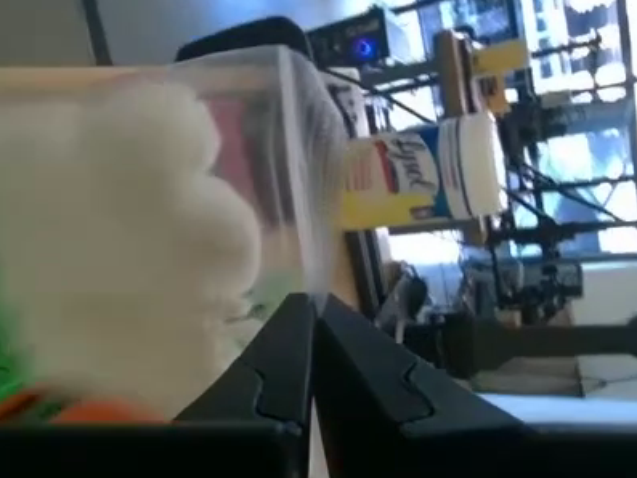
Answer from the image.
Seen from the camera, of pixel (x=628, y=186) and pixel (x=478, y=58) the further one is pixel (x=628, y=186).
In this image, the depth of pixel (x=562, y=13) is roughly 3.60 metres.
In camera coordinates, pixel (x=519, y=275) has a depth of 2.20 metres.
